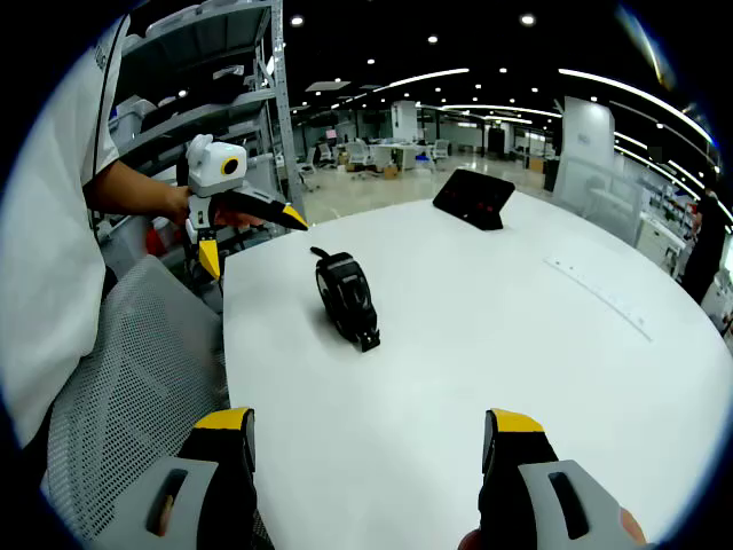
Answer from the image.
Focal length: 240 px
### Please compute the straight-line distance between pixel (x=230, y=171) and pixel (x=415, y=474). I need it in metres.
0.384 m

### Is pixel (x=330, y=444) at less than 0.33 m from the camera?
yes

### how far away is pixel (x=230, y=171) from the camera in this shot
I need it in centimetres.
24.6 cm

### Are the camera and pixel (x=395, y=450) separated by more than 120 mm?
yes

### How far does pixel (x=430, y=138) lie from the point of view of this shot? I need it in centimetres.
493.5 cm

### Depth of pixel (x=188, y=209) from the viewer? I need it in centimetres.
24.3 cm

